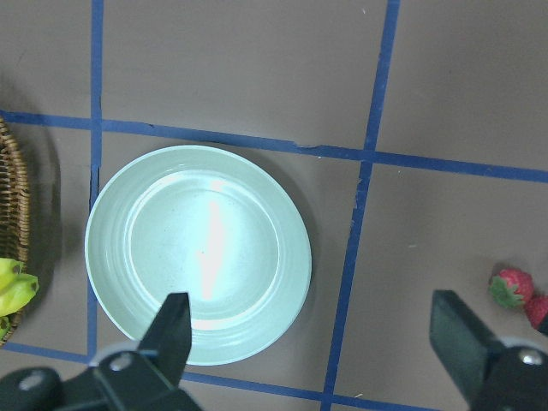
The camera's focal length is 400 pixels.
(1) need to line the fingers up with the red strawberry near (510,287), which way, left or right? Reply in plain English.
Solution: Horizontally, the red strawberry near (510,287) is offset from the gripper to the right.
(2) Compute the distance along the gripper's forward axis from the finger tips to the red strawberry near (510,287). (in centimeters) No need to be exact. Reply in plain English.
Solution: The along-axis distance from the fingertips to the red strawberry near (510,287) works out to 16 cm.
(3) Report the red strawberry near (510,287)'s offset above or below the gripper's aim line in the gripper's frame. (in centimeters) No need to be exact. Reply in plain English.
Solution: For the arm to point straight at the red strawberry near (510,287), its up/down shift in the end effector's frame is 6 cm down.
